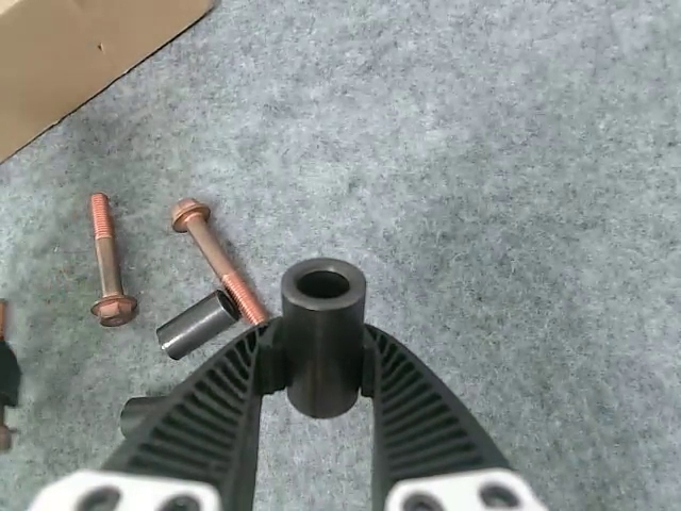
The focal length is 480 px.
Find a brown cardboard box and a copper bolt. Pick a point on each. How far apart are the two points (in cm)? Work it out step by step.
Brown cardboard box: at (65, 48), depth: about 25.4 cm
Copper bolt: at (189, 213), depth: about 24.0 cm
Gap in the image plane: about 11.4 cm
Depth gap = 25.4 - 24.0 = 1.4 cm
Straight-line distance = sqrt(gap in the image plane^2 + depth gap^2) = sqrt(11.4^2 + 1.4^2) = 11.5 cm
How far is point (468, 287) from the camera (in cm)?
22.0
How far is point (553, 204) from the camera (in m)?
0.224
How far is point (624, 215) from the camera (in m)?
0.217
